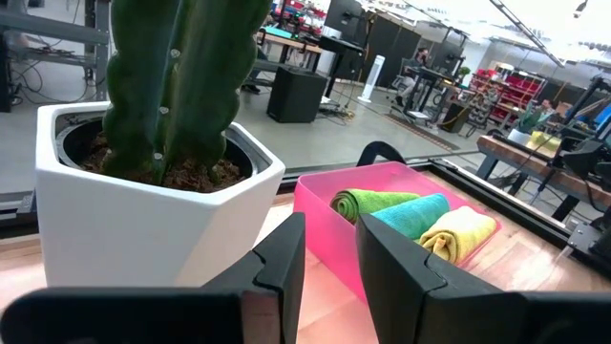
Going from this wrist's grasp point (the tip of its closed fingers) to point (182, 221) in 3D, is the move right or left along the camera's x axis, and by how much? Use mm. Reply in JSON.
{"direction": "left", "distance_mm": 70}

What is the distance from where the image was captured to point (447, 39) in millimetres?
4167

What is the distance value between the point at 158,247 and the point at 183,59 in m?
0.092

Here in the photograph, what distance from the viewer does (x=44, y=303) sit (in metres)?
0.034

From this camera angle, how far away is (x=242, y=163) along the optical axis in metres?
0.226

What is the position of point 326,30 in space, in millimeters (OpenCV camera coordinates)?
(200, -1532, 3275)

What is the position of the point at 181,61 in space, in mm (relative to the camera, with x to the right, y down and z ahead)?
(-60, -54, 147)

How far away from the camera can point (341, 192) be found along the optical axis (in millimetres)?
399

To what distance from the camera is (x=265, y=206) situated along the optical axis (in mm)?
204

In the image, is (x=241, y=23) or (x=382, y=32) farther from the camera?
(x=382, y=32)

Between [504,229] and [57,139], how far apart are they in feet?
2.139

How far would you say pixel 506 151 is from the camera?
4.028ft

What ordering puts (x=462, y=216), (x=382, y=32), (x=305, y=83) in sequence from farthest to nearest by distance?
(x=382, y=32) → (x=305, y=83) → (x=462, y=216)

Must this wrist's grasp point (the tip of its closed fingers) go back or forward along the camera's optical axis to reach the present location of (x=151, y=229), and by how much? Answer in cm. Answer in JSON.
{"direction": "forward", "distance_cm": 3.9}

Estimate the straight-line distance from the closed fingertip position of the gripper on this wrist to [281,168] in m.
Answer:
0.099

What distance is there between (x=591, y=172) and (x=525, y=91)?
4248 mm

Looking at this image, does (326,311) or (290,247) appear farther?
(326,311)

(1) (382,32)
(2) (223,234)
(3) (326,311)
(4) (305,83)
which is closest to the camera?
(2) (223,234)

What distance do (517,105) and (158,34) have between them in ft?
15.850

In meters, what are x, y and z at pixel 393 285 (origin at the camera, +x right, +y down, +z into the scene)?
(0.020, 0.026, 0.073)

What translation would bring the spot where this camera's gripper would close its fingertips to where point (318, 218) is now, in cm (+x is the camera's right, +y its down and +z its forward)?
(0.1, 2.9, 22.6)

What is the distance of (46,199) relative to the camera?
0.137 meters

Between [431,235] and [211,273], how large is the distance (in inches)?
9.12

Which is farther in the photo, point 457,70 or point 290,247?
point 457,70

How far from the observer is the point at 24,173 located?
1.468 metres

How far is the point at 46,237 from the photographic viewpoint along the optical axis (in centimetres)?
14.7

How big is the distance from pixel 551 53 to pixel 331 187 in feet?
15.335
